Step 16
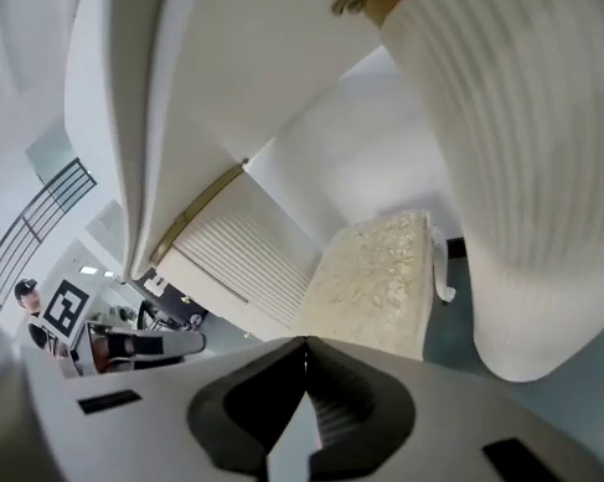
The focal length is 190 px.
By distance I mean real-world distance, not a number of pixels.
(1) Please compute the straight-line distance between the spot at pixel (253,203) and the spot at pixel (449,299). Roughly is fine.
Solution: ~78 cm
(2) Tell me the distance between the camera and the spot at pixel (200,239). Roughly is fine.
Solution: ~38 cm
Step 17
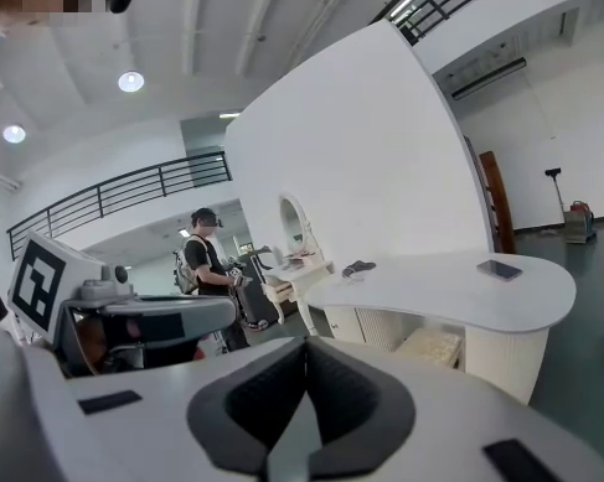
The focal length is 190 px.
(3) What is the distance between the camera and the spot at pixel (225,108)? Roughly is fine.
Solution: ~457 cm
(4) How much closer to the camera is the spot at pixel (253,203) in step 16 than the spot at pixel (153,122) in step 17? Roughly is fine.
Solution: 329 cm
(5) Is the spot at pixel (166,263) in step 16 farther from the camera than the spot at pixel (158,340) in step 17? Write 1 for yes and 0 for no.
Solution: 1
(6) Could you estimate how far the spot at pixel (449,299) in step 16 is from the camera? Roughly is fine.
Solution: ~60 cm
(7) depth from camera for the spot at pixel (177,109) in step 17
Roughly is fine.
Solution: ~400 cm
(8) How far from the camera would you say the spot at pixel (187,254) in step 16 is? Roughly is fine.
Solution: ~37 cm
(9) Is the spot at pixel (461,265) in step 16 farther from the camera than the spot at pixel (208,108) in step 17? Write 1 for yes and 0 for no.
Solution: 0
